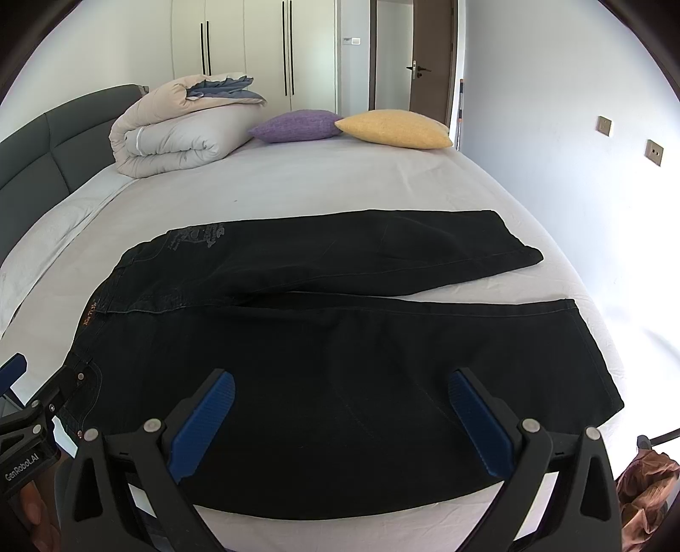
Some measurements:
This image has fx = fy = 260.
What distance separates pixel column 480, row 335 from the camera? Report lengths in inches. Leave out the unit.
9.3
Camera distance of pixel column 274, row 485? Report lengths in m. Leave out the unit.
0.152
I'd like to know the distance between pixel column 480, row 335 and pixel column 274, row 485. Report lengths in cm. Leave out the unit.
23.1
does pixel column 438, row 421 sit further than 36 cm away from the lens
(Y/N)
N.
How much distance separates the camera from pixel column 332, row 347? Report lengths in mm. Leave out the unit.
238
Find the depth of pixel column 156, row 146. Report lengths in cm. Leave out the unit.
73.4
